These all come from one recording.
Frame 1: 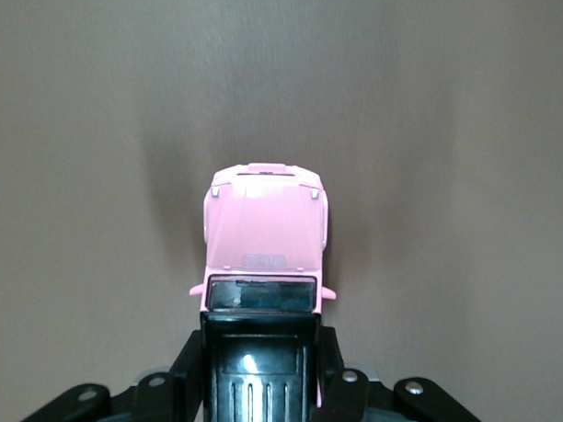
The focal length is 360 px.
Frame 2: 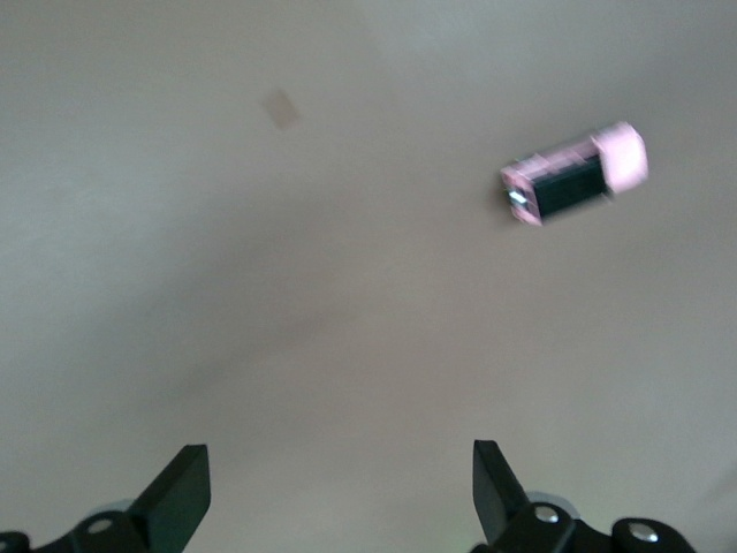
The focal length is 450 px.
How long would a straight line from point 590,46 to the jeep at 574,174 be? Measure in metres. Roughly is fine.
approximately 0.12 m
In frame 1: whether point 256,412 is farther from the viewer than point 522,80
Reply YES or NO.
NO
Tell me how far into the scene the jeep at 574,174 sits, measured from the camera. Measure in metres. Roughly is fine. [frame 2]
approximately 0.40 m
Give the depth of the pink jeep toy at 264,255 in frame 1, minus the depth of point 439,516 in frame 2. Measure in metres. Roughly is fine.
-0.46 m
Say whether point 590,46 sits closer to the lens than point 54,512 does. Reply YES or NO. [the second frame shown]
YES
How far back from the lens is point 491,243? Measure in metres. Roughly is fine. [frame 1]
approximately 0.17 m
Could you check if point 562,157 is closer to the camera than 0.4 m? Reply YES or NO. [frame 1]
YES
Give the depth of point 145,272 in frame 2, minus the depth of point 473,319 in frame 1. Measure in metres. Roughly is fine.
0.27 m
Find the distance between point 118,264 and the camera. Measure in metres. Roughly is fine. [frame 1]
approximately 0.17 m
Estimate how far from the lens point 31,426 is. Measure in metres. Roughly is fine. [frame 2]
approximately 0.50 m
